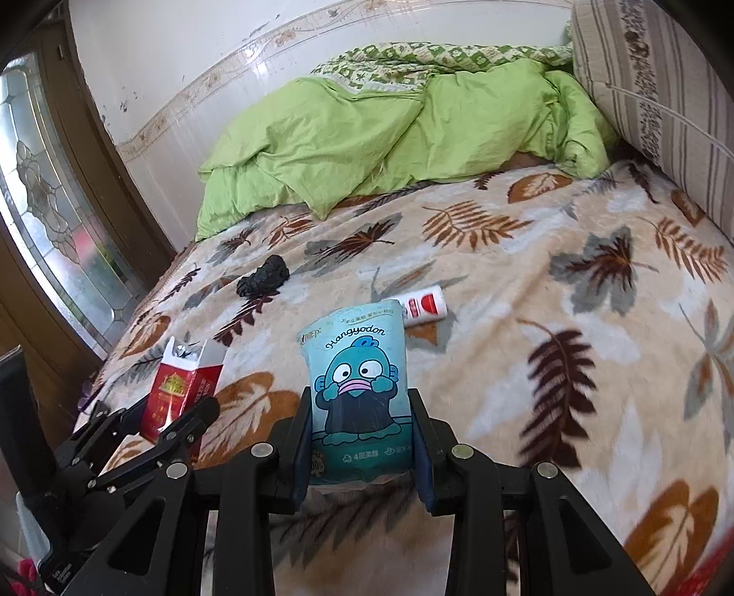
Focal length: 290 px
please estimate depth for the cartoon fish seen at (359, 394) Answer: About 3.9 inches from the camera.
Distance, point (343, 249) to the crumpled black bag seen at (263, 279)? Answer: About 5.0 inches, straight-line.
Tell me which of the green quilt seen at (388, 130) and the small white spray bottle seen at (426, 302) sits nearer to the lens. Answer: Going with the small white spray bottle.
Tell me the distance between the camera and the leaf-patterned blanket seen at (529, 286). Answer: I'd say 9.8 inches.
